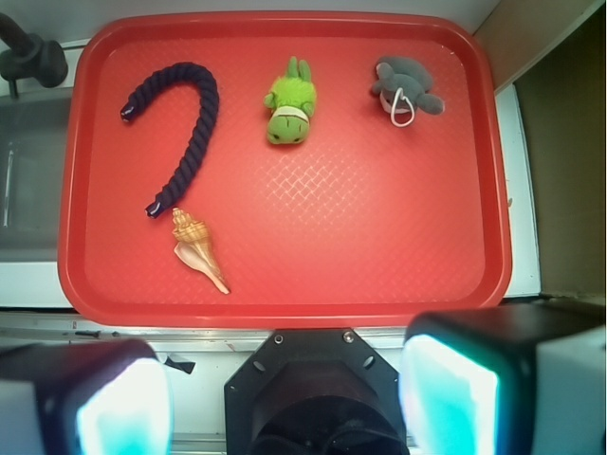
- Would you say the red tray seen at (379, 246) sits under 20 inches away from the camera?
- yes
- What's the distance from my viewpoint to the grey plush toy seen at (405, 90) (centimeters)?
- 25 centimeters
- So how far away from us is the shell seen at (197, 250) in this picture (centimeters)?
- 26 centimeters
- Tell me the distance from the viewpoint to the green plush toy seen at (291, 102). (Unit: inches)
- 10 inches
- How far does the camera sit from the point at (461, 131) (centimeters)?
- 30 centimeters
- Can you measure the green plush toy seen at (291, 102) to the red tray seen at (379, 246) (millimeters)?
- 149 millimeters
